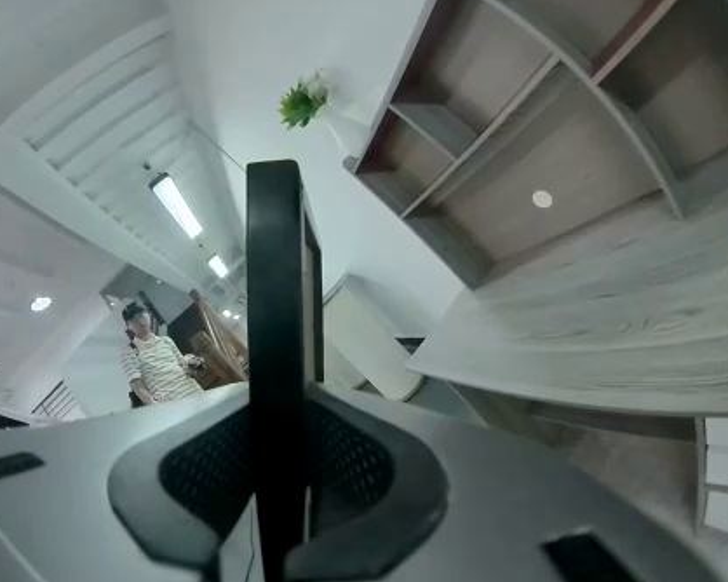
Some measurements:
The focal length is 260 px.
The spot at [222, 126]: more than 260 centimetres from the lens or not?
Answer:
No.
Figure out whether the spot at [96, 140] or the spot at [478, 169] is nearer the camera.
Answer:
The spot at [478, 169].
Check the photo: how much farther is the spot at [60, 380] than the spot at [457, 391], in centimeters?
Answer:
Approx. 91.0 centimetres.
Can you tell how far the spot at [427, 387] is from the camera, in centimeters?
Answer:
Approx. 150.0 centimetres.
What depth would a depth sensor at the camera report for the spot at [525, 304], in centimeters?
Answer:
Approx. 61.0 centimetres.
